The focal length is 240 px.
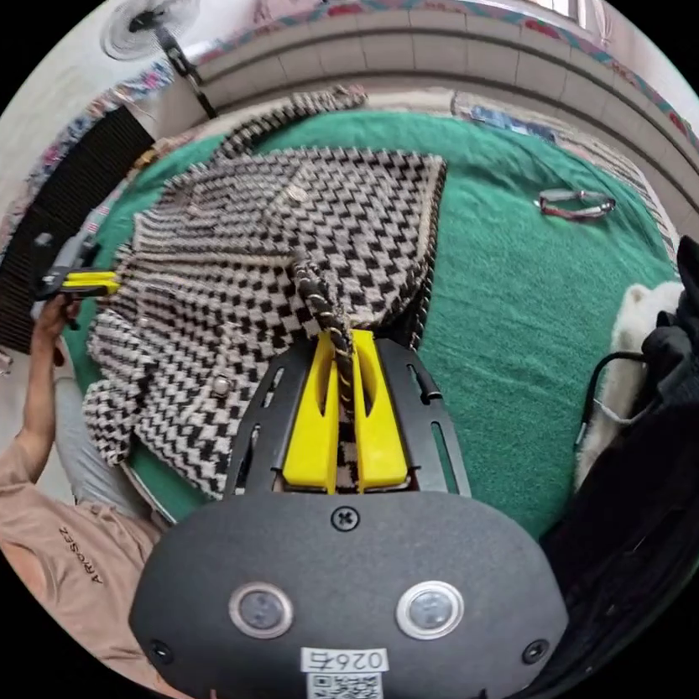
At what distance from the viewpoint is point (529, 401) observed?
0.574 feet

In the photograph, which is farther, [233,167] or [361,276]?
[233,167]

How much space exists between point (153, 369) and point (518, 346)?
1.448 feet

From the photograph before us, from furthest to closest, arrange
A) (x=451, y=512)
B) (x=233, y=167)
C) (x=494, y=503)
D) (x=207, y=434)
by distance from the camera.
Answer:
1. (x=233, y=167)
2. (x=207, y=434)
3. (x=494, y=503)
4. (x=451, y=512)

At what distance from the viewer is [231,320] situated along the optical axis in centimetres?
24.2

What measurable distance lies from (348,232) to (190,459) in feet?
0.979

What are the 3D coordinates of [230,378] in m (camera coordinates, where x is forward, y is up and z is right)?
(0.226, -0.031, -0.124)

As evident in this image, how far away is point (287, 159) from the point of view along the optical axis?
0.291 metres

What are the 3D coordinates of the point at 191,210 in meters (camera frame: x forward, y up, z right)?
(0.324, 0.247, -0.287)

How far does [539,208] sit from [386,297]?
0.849 feet

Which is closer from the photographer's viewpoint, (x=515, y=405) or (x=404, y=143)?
(x=515, y=405)

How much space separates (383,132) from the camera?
11.23 inches

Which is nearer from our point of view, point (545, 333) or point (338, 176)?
point (545, 333)

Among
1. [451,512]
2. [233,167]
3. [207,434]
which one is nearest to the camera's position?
[451,512]

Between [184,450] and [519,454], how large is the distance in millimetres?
336

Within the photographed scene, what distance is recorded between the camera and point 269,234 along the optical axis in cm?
25.4

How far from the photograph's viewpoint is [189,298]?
0.265 m

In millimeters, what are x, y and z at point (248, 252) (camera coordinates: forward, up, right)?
(250, 113, -120)

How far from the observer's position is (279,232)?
250mm

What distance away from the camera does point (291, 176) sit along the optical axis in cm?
28.3

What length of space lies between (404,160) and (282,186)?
173 millimetres

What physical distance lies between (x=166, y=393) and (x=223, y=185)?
33.7cm

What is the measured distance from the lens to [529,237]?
0.208m
